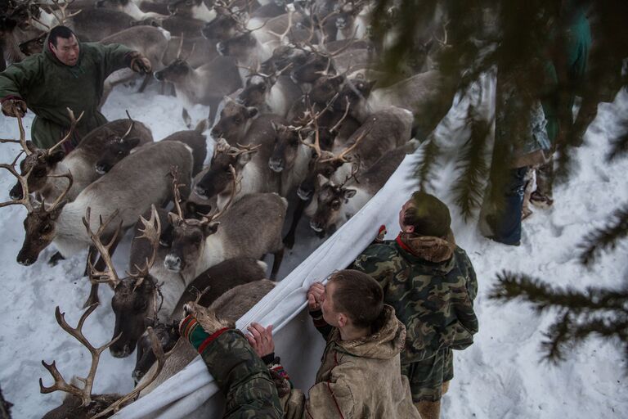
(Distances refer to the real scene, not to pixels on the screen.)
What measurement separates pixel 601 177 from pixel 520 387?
3.32m

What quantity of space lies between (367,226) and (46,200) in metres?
3.42

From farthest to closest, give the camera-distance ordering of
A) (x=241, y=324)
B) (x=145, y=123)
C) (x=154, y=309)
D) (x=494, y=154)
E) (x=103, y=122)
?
(x=145, y=123)
(x=103, y=122)
(x=154, y=309)
(x=241, y=324)
(x=494, y=154)

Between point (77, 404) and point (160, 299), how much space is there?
123 centimetres

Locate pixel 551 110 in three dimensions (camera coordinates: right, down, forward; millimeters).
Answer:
(686, -285, 1253)

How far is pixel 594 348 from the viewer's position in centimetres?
369

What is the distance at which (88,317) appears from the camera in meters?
4.01

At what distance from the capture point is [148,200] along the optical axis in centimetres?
466

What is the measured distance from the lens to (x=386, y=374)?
2.05 m

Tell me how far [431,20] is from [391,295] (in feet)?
5.60

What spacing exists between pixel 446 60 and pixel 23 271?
15.5ft

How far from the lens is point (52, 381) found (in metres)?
3.63

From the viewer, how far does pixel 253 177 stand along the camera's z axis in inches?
201

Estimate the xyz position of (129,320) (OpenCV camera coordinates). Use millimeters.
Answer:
(-1434, 862, 3375)

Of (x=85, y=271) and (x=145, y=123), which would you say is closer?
(x=85, y=271)

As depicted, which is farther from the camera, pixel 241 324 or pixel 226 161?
pixel 226 161

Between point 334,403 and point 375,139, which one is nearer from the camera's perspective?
point 334,403

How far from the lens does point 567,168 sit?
4.07 feet

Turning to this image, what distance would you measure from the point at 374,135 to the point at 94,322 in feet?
12.8

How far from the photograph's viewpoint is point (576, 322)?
136 cm

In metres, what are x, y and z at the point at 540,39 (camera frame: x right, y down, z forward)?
(0.52, -0.39, 1.00)

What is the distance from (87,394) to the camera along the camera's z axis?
2264 millimetres

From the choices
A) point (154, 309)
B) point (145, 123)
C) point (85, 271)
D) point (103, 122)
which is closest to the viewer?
point (154, 309)
